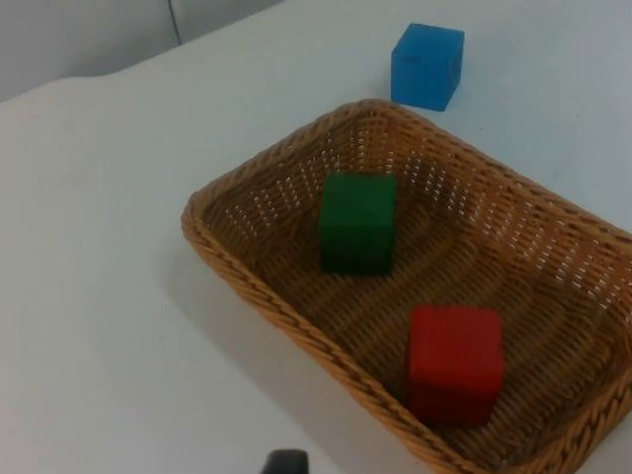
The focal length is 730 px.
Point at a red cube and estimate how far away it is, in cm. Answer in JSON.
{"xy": [456, 341], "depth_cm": 40.7}
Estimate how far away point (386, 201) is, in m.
0.483
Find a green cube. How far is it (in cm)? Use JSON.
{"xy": [355, 226], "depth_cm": 47.3}
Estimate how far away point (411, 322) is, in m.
0.417
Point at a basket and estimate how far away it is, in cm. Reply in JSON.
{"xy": [601, 314], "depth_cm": 46.5}
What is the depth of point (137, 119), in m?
0.665
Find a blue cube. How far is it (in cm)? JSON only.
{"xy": [427, 56], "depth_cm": 61.0}
